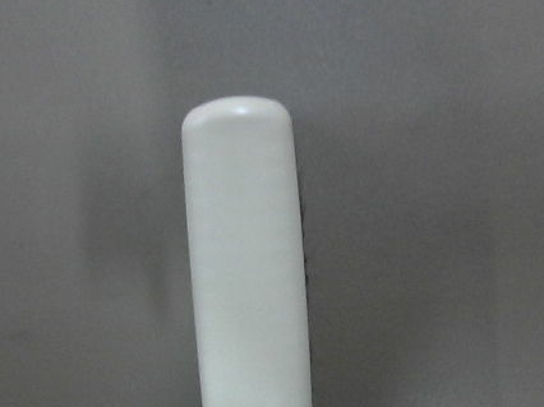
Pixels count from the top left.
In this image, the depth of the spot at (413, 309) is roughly 256 mm.
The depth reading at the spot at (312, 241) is 258 mm.
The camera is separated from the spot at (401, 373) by 256 mm.
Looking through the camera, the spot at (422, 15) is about 255 mm away.
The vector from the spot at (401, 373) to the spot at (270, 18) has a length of 164 mm.
